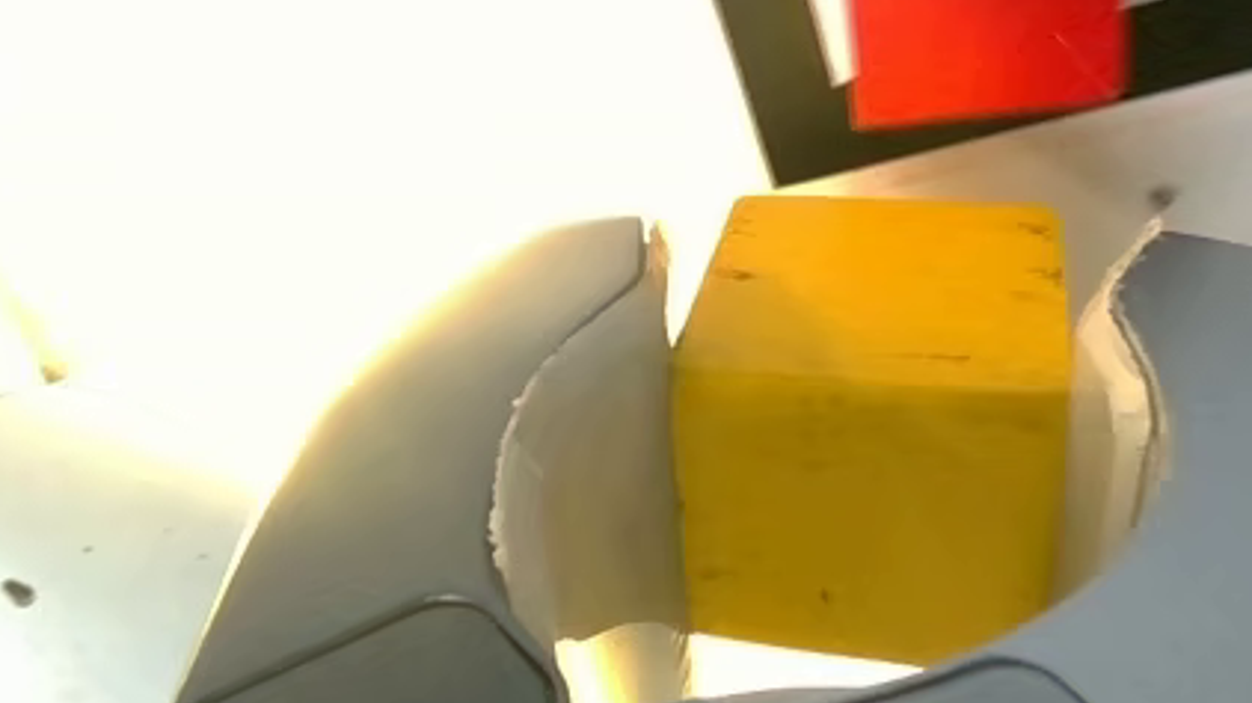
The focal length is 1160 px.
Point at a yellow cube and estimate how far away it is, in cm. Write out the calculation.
Position in the image: (852, 568)
Edge pixels: (861, 652), (878, 199)
Span in pixels = sqrt((878 - 861)^2 + (652 - 199)^2) = 453 px
Actual span: about 5.2 cm
Distance = focal length * actual span / span in pixels = 1160 * 5.2 / 453 = 13.3 cm
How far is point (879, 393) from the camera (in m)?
0.111
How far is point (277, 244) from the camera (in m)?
0.258
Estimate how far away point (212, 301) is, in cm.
26.8
